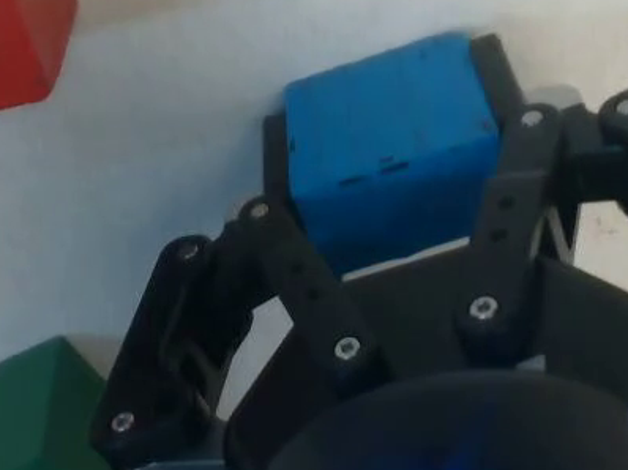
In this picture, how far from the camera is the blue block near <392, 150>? Around 22.3 cm.
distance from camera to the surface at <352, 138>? 23.3 cm, roughly.
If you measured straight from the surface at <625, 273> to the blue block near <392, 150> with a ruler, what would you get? My estimate is 12.4 cm.
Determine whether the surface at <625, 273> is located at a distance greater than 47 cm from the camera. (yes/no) no
